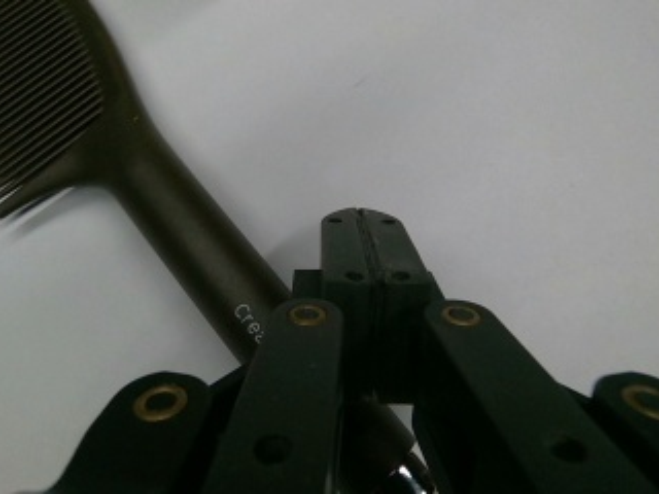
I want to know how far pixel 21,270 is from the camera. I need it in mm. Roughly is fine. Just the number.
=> 111
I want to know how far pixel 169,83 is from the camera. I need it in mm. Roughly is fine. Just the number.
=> 128
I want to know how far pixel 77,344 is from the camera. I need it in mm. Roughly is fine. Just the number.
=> 107
